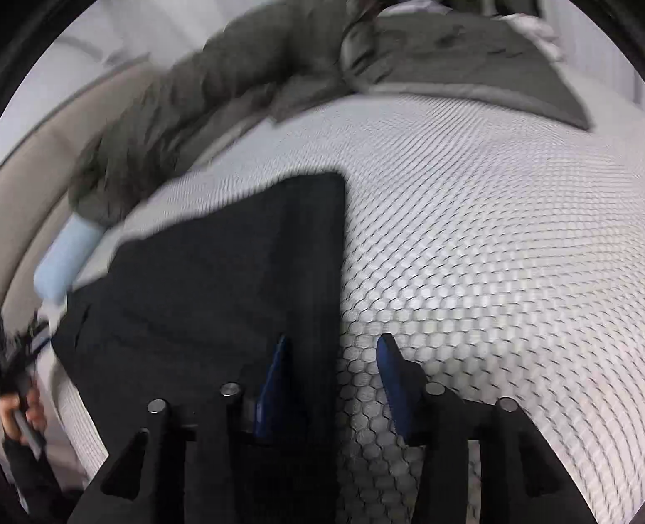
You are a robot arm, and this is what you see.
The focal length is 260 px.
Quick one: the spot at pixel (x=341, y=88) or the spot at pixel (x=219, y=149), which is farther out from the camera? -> The spot at pixel (x=219, y=149), I'd say.
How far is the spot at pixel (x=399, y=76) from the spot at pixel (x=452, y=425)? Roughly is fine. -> Approximately 21 in.
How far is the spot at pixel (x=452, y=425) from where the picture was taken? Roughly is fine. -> It's 2 in away.
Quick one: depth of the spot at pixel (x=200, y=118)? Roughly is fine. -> Its depth is about 20 in.
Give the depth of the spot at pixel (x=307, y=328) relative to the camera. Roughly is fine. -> 6 in or so.
